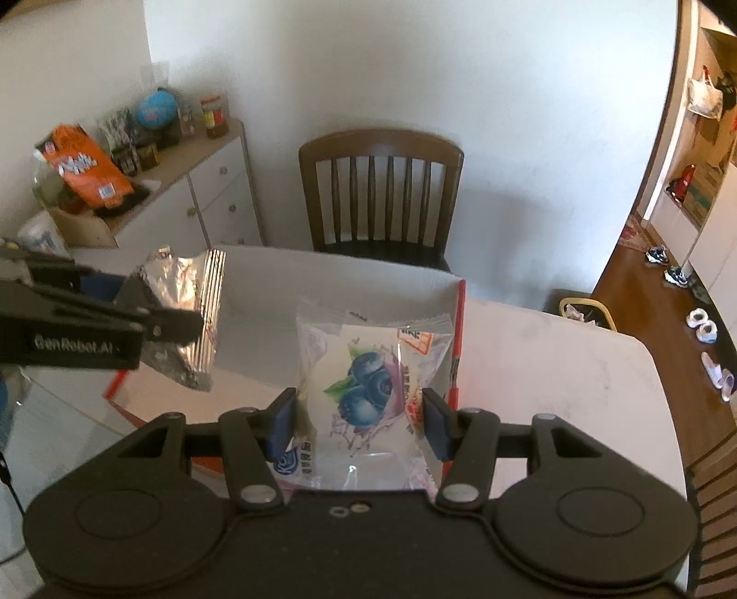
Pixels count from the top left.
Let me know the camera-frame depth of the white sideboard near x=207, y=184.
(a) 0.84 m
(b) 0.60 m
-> a
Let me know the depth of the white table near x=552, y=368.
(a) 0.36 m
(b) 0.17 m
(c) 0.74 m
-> a
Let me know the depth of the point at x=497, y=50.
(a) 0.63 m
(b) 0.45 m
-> a
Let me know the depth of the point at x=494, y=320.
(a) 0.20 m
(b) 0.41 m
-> b
